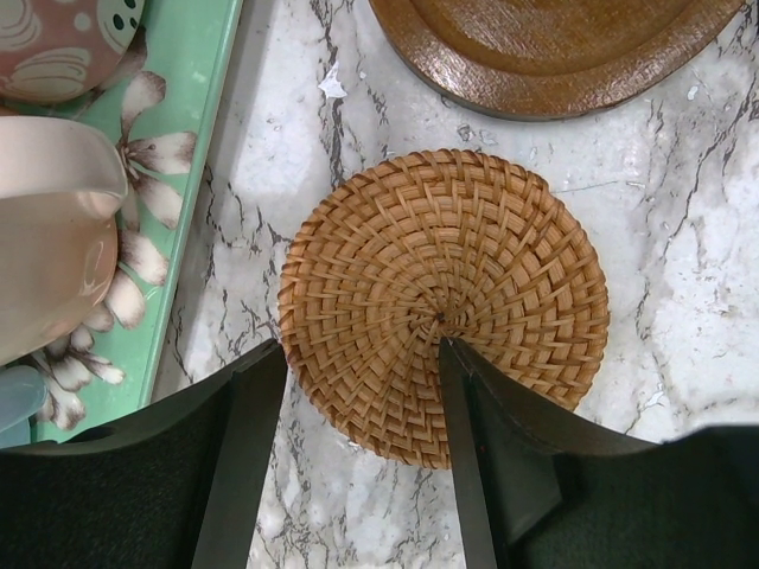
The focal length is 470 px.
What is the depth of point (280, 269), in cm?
16.3
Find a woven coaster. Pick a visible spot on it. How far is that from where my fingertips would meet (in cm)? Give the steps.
Where the fingertips would meet: pixel (361, 348), depth ~ 14.9 cm
Woven coaster: pixel (439, 243), depth ~ 14.6 cm
Ahead = object depth - fingertip depth = 14.6 - 14.9 = -0.3 cm
Right of the fingertips ~ 2.5 cm
Down from the fingertips ~ -3.3 cm
Distance = sqrt(ahead**2 + right**2 + down**2) = sqrt((-0.3)**2 + 2.5**2 + (-3.3)**2) = 4.2 cm
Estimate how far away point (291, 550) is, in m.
0.187
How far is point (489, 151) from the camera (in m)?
0.144
